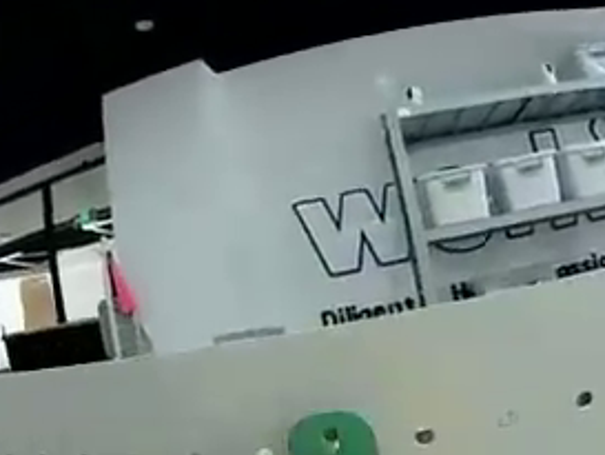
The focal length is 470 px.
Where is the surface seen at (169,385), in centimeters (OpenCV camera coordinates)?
(-4.5, 5.1, 14.5)

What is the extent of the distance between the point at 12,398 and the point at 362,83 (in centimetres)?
272.7

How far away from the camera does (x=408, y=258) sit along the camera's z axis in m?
2.529

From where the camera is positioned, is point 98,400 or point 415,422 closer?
point 415,422

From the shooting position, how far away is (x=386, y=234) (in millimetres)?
2566

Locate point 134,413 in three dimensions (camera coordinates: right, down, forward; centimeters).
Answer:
(-6.0, 6.4, 14.8)

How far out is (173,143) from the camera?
2.780 m

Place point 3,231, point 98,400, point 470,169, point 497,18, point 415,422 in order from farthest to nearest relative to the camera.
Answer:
1. point 3,231
2. point 497,18
3. point 470,169
4. point 98,400
5. point 415,422

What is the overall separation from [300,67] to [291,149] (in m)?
0.534

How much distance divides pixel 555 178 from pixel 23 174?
162.80 inches

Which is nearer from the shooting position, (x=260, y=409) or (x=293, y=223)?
(x=260, y=409)

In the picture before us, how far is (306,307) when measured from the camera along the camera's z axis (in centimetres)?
259.6

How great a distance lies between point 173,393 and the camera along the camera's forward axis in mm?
145

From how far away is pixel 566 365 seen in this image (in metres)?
0.119

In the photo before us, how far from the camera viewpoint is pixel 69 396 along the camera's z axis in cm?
15.5

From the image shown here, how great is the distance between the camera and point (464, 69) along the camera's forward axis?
257.5 cm

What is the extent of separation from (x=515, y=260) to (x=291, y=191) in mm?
1333
